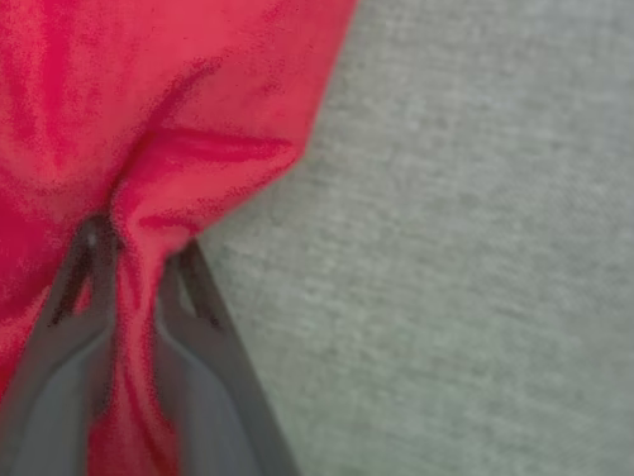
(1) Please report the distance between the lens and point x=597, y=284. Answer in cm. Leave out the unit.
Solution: 10.7
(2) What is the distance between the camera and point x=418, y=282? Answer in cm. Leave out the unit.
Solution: 10.4
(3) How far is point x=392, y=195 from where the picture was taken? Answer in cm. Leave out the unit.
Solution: 10.5
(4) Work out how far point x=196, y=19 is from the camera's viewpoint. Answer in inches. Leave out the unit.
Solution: 3.7
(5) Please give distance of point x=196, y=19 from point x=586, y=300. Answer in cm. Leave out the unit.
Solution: 7.2
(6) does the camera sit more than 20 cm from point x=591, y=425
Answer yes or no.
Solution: no
